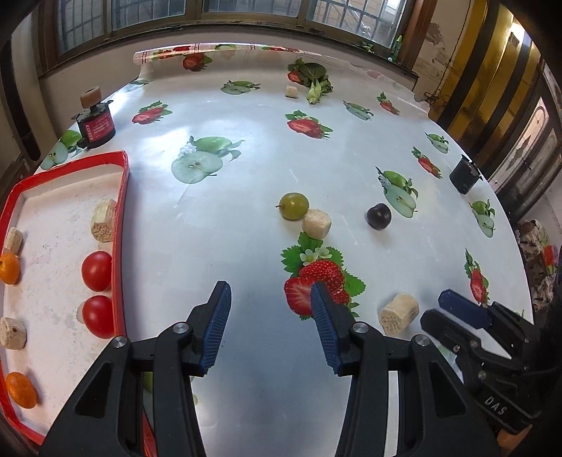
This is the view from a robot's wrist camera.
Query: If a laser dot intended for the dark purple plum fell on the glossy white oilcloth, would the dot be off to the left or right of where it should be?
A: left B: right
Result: A: left
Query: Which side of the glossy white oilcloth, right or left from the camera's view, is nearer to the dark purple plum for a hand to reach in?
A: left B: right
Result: B: right
